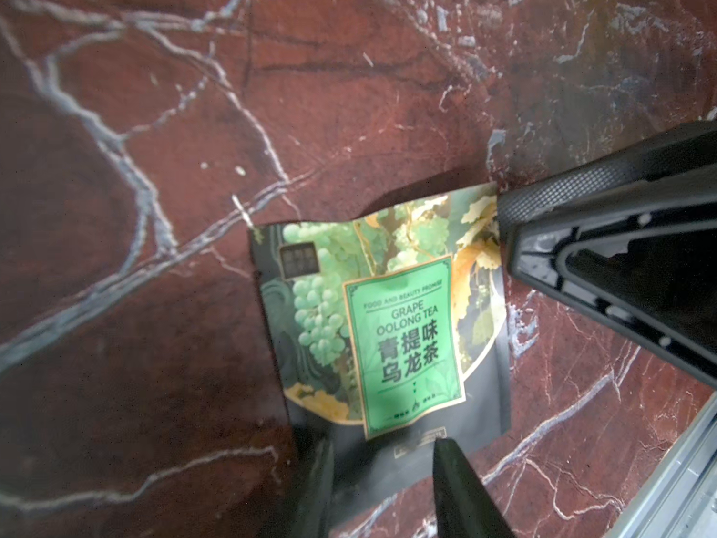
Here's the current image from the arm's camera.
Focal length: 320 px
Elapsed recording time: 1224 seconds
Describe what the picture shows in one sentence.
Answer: A green, gold and dark packet of grape oolong tea lies on a reddish-brown marbled surface, with a black gripper-like tool at its upper right corner and two dark fingers at the bottom edge.
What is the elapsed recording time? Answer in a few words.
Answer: 1224 seconds
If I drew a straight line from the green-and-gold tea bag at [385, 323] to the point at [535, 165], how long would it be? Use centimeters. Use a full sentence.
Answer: The vector from the green-and-gold tea bag at [385, 323] to the point at [535, 165] has a length of 9.4 cm.
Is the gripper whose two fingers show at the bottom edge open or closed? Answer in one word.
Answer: Open
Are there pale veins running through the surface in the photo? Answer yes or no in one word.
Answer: Yes
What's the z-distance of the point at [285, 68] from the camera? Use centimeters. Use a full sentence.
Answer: The camera is separated from the point at [285, 68] by 8.8 cm.
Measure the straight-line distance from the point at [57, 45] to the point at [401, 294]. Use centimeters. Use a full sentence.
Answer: The Euclidean distance from the point at [57, 45] to the point at [401, 294] measures 9.3 cm.
